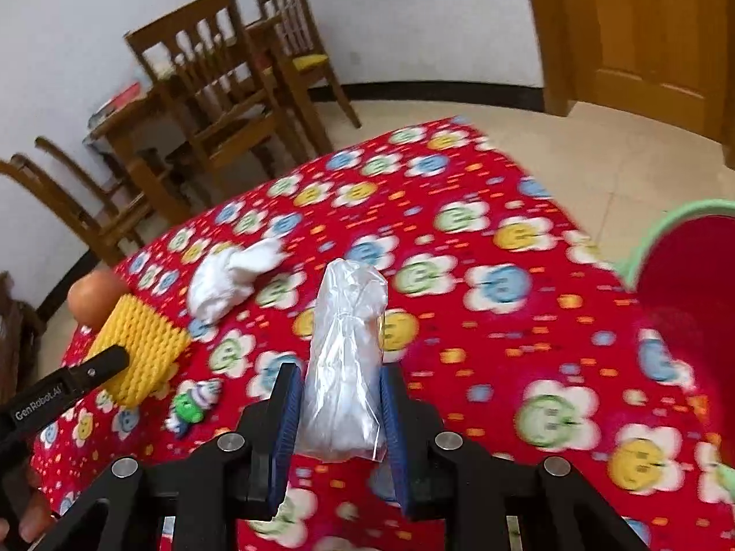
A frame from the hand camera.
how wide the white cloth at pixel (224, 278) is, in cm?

4.2 cm

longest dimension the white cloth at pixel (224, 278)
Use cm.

9.0 cm

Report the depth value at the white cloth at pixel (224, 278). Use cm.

25.3 cm

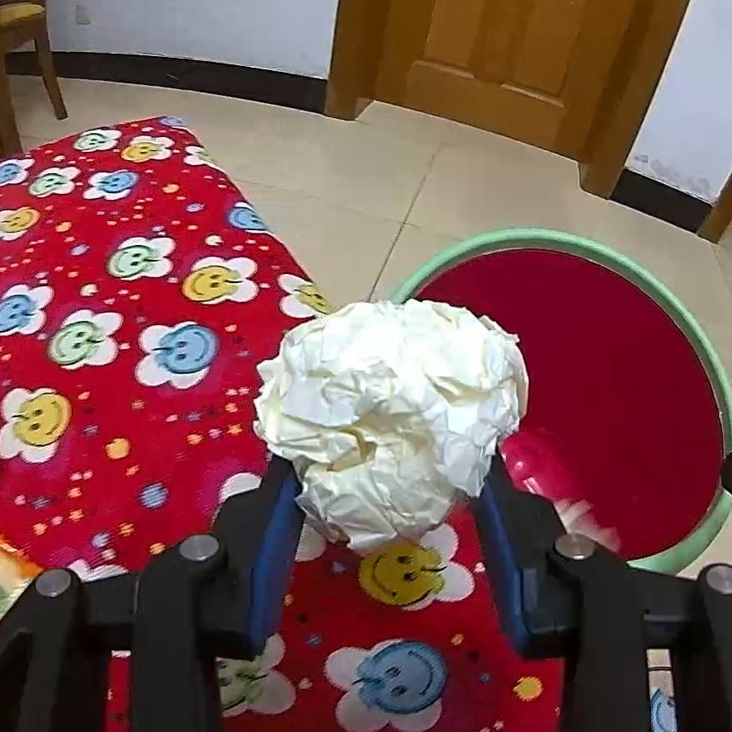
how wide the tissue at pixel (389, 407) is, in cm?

5.4 cm

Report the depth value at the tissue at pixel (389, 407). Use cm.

9.9 cm

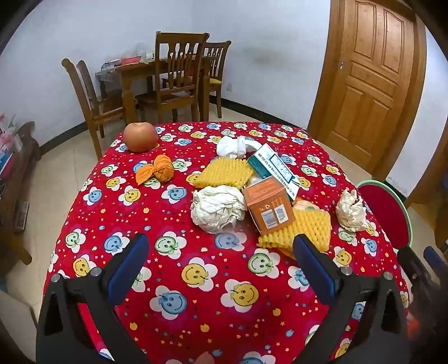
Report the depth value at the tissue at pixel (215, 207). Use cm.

18.8 cm

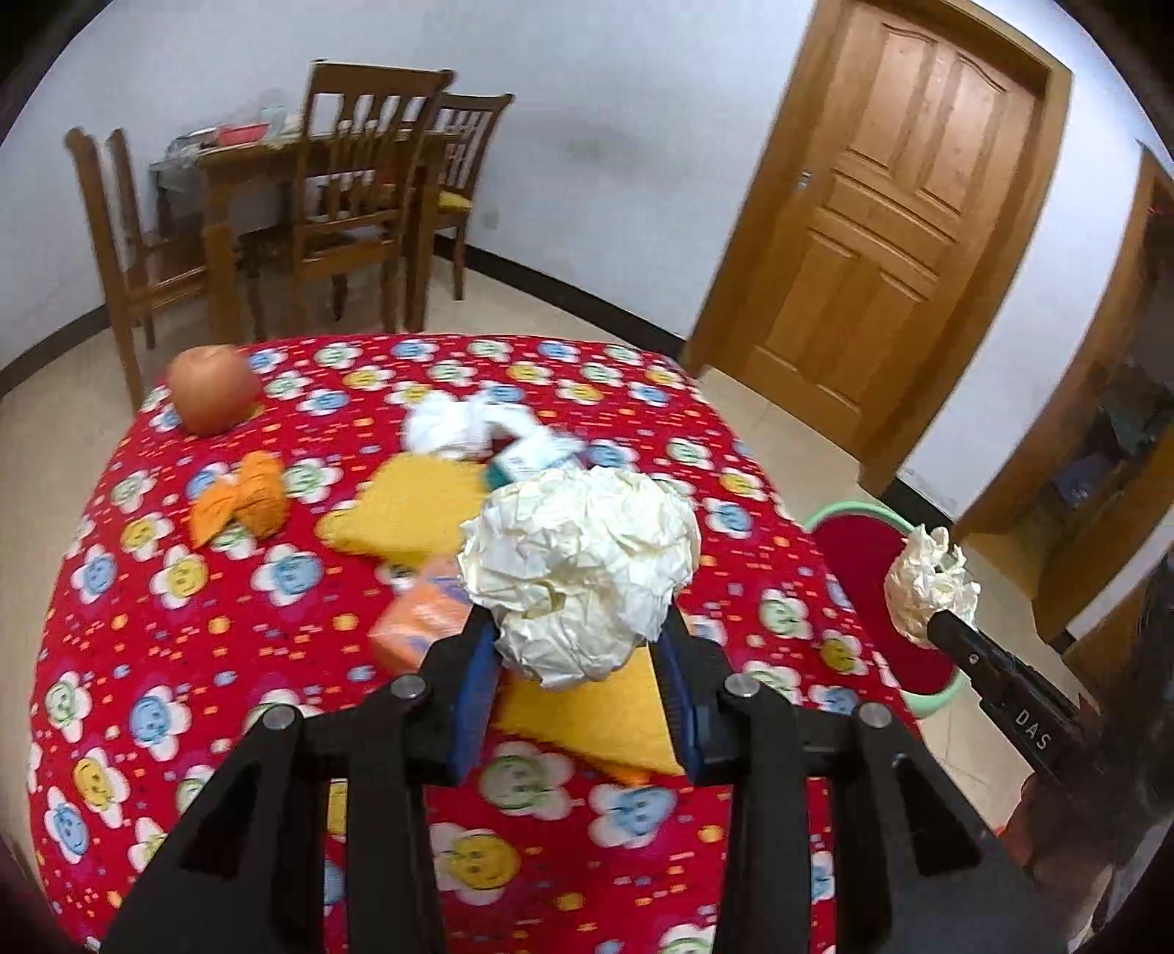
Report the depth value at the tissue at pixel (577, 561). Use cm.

9.7 cm

